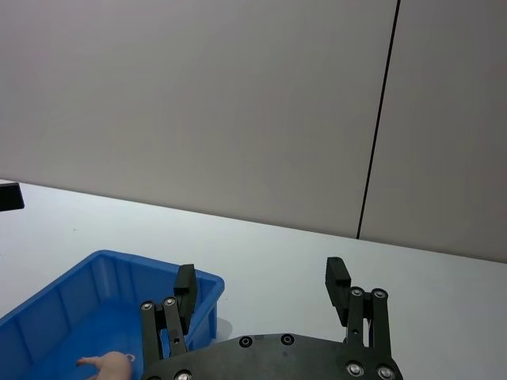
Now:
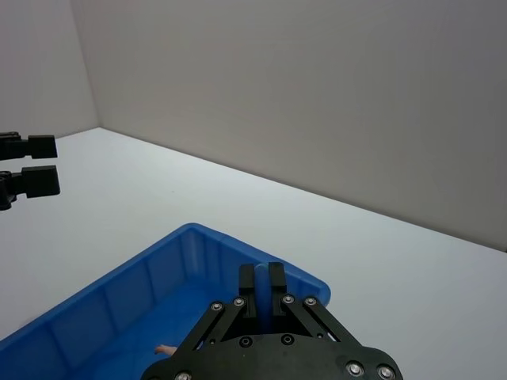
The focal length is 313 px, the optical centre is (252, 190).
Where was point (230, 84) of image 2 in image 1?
[125, 125]
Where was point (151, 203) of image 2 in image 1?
[53, 243]
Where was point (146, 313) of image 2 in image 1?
[62, 340]
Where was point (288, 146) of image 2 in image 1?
[184, 176]
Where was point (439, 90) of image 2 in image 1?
[291, 124]
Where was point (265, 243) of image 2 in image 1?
[172, 261]
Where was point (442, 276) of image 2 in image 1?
[312, 263]
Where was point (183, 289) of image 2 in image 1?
[97, 313]
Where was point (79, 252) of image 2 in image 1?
out of view
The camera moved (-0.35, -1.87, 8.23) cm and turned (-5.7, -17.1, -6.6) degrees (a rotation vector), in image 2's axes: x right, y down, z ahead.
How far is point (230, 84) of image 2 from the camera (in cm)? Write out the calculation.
Match in image 1: (125, 125)
Lens distortion: small
With the camera's turn undone = (125, 125) rotated by (5.7, 17.1, 6.6) degrees = (232, 89)
Disparity in y = 89 - 84 = 5 px, too small to triangulate
Depth: about 57.9 cm
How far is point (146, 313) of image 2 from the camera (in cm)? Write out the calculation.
Match in image 1: (62, 340)
Lens distortion: small
With the camera's turn undone = (62, 340) rotated by (5.7, 17.1, 6.6) degrees = (166, 274)
Disparity in y = 274 - 313 = -39 px
Pixels from centre = 274 - 190 = 84 px
Depth = (focal length * move down - pixels from centre * move ahead) / disparity = (313 * (-1.87) - 84 * 8.23) / (-39) = (-585.31 - 691.32) / (-39) = -1276.63 / (-39) = 32.7 cm
